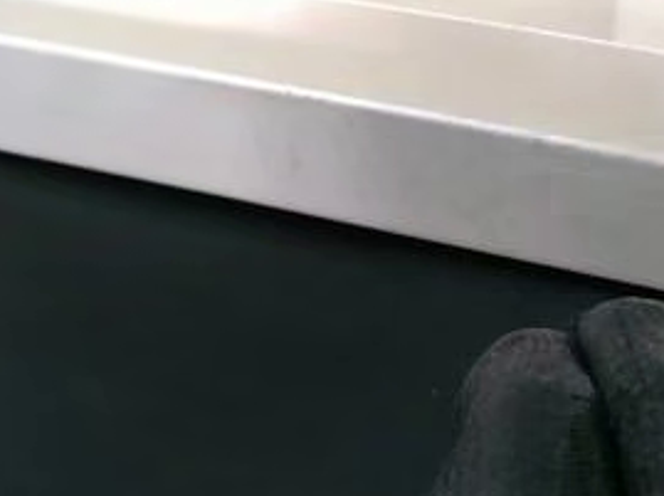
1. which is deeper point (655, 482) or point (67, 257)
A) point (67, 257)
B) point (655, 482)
A) point (67, 257)
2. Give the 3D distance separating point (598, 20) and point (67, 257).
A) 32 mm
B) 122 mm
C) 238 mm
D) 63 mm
B) 122 mm
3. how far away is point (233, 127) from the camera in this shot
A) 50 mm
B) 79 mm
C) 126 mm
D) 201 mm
D) 201 mm
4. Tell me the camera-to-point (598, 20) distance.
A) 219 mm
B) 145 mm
A) 219 mm
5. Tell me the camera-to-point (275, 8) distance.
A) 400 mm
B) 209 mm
B) 209 mm
